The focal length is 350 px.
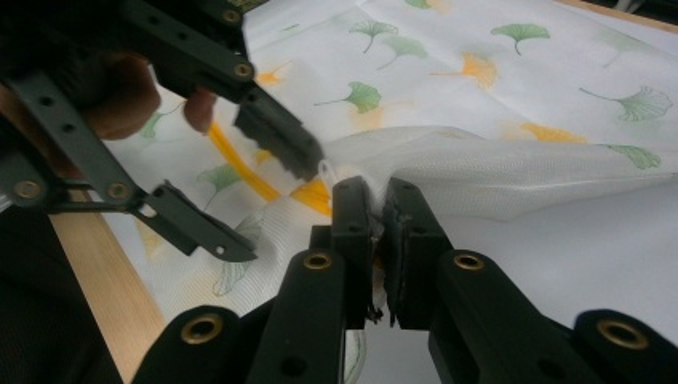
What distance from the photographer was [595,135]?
26.9cm

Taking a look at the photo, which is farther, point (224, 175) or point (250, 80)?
point (224, 175)

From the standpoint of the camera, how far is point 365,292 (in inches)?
3.11

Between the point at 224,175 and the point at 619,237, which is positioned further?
the point at 224,175

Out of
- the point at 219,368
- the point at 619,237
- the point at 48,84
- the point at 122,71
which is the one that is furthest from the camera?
the point at 619,237

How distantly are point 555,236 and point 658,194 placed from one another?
80mm

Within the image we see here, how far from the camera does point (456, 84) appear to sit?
12.75 inches

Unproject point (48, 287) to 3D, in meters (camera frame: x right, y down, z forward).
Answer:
(-0.268, 0.089, 0.320)

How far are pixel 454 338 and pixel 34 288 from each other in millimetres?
396

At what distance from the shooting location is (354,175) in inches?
4.98

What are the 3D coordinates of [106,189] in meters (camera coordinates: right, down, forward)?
(-0.075, -0.001, 0.112)

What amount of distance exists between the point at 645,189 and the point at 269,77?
1.093ft

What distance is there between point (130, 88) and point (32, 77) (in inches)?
2.29

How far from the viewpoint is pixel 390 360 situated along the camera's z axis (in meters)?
0.197

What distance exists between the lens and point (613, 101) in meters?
0.288

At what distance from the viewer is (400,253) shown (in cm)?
7.9

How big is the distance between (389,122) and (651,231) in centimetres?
19.6

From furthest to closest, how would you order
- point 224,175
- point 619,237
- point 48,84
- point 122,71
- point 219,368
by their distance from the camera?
point 224,175 → point 619,237 → point 122,71 → point 48,84 → point 219,368

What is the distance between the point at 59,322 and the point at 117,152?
0.158 m

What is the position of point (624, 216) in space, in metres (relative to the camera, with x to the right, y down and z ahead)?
(0.189, 0.017, 0.228)

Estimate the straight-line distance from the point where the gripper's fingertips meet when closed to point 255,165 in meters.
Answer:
0.201

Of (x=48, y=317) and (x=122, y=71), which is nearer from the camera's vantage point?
(x=122, y=71)

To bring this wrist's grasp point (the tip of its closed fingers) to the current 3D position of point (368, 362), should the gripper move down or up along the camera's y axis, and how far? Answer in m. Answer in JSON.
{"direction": "down", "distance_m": 0.091}

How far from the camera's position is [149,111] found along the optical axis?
0.175 m

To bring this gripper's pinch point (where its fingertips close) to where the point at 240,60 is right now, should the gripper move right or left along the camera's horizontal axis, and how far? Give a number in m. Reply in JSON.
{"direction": "left", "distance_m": 0.046}

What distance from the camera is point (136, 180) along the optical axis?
0.995ft

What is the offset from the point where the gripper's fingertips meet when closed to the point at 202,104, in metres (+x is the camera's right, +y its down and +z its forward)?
(-0.073, -0.048, 0.052)
